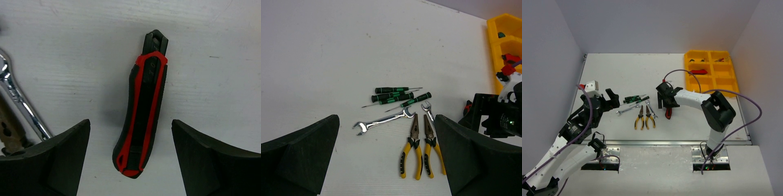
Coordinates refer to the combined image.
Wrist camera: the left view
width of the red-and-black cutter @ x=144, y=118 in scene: 1.2 in
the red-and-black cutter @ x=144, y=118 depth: 6.1 in
